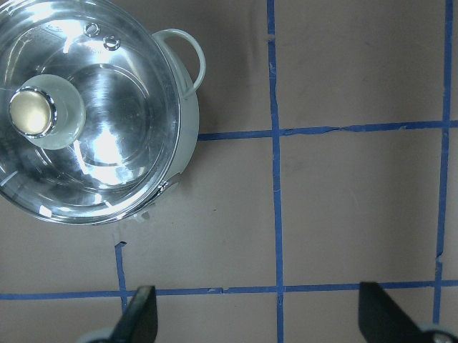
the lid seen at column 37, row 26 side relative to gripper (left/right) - left
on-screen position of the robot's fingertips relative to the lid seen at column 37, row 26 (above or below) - below
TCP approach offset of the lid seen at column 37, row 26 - 21.0 centimeters
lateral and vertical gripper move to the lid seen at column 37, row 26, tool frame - left 21.6 centimeters, up 18.8 centimeters
